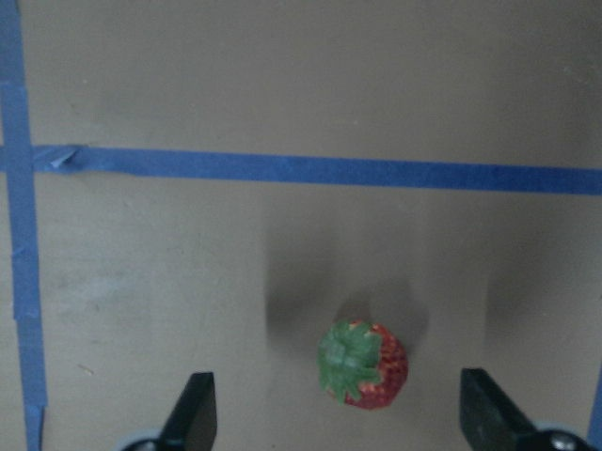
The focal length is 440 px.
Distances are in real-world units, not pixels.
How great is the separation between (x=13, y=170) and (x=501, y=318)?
0.196 meters

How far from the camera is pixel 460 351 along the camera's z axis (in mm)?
177

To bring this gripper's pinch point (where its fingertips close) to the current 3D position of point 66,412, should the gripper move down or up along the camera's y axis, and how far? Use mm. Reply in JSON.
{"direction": "down", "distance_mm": 19}

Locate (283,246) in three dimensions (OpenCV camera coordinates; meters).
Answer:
(-0.007, 0.008, 0.168)

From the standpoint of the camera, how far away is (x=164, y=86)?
0.156 metres

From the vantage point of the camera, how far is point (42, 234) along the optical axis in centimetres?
16.5

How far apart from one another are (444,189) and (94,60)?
0.442 ft

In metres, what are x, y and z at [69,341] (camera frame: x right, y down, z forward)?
(-0.093, 0.046, 0.174)

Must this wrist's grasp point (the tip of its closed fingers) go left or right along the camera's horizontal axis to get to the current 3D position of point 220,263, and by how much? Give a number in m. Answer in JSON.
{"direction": "left", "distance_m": 0.044}

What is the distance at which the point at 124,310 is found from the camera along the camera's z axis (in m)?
0.172

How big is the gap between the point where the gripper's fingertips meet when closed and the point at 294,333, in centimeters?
2.6

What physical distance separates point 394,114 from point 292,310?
8.4cm

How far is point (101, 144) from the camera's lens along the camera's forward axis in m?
0.159

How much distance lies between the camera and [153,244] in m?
0.167

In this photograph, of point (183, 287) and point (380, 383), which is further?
point (183, 287)

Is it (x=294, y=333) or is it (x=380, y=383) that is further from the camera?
(x=294, y=333)

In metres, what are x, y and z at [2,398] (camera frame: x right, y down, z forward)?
(-0.123, 0.071, 0.178)

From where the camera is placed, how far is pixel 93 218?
0.164m

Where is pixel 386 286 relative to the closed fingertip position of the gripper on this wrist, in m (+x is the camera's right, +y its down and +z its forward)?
(0.021, -0.034, 0.011)

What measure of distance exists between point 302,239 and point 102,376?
3.90 inches

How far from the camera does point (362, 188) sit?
0.537 ft

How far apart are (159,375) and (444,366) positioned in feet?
0.381

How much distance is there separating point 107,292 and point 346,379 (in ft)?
0.318

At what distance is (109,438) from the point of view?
0.597 feet

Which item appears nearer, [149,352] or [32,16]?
[32,16]
